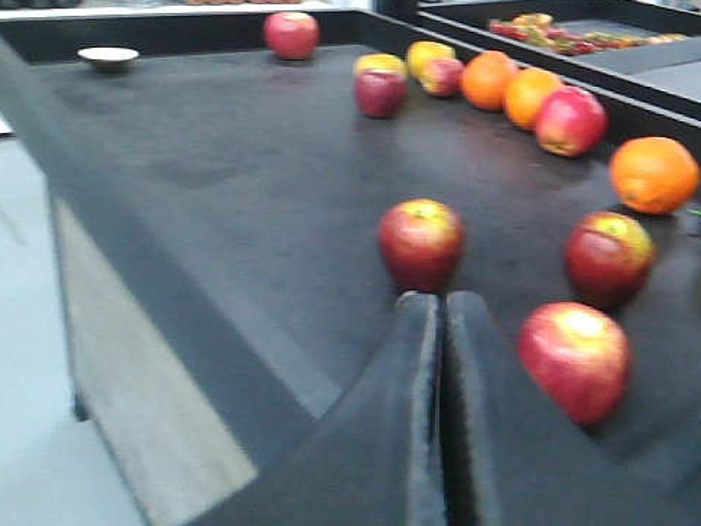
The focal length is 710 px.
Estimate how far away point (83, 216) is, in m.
0.717
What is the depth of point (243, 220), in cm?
74.4
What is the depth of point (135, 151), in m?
0.887
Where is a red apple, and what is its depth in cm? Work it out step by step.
Location: (574, 348)
Edge pixels: (534, 311), (620, 398)
Span in pixels = √((620 - 534)² + (398 - 311)²) = 122 px
True span ≈ 8.0 cm
Distance from the camera = focal length · true span / span in pixels = 710 · 8.0 / 122 = 46.6 cm
